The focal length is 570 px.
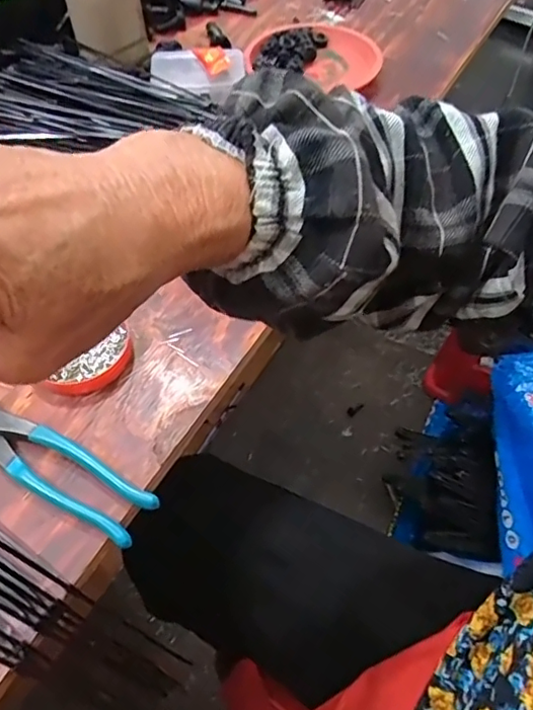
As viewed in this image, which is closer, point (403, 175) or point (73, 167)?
point (73, 167)

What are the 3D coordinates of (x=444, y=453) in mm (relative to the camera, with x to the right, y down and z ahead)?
(351, 195, 1114)

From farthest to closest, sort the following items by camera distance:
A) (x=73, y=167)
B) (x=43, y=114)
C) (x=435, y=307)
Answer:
(x=43, y=114), (x=435, y=307), (x=73, y=167)

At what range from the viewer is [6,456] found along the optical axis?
39.1cm

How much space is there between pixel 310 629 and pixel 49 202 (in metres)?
0.45

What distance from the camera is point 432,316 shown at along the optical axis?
28.3cm

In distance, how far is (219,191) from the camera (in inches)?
7.68

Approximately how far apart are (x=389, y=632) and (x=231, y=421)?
2.723 feet

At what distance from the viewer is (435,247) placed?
0.24 meters

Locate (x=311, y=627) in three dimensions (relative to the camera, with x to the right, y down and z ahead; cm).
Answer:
(4.0, 24.2, 49.8)

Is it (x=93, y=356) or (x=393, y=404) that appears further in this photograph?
(x=393, y=404)

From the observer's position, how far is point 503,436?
3.076 ft

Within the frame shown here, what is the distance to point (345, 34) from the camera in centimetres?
70.5

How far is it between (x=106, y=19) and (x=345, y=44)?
279 millimetres

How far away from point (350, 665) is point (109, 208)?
45.8 cm

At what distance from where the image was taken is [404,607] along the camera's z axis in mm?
472

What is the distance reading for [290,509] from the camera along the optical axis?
52.7 centimetres

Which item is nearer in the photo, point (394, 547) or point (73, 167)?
point (73, 167)

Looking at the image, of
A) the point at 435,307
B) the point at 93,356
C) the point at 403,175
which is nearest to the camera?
the point at 403,175

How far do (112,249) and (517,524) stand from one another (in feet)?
3.03

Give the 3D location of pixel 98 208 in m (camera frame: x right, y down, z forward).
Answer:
(-0.050, -0.044, 0.172)

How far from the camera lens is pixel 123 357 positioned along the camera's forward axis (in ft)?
1.45

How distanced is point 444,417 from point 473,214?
1.06 metres
